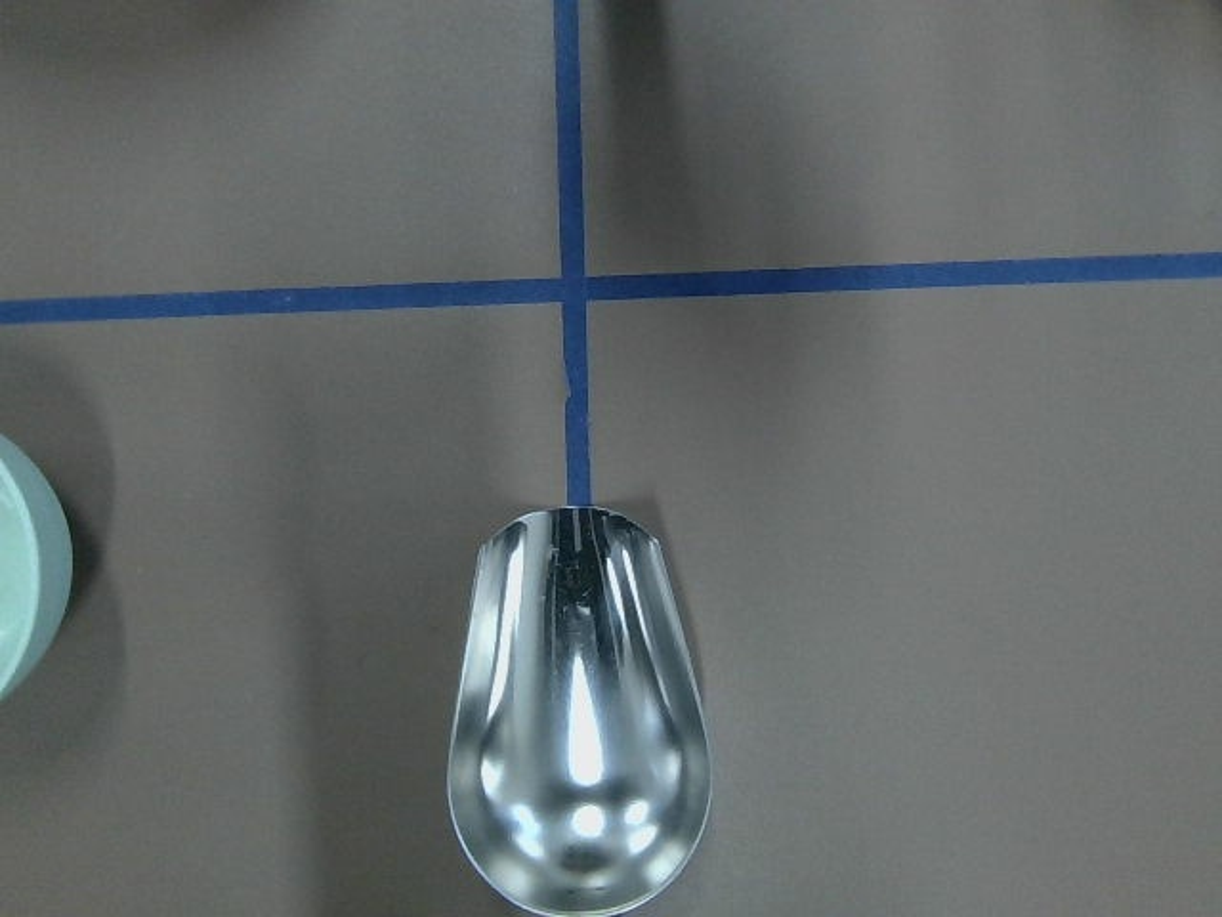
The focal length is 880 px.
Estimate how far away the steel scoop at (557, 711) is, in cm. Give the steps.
Physical size ~ 9.5 cm
Endpoints: (455, 711), (701, 711)
Size in pixels = 701 - 455 = 246 px
Distance = focal length * physical size / size in pixels = 880 * 9.5 / 246 = 34.0 cm
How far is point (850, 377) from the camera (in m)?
0.36
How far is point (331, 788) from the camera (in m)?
0.37
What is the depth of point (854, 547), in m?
0.36
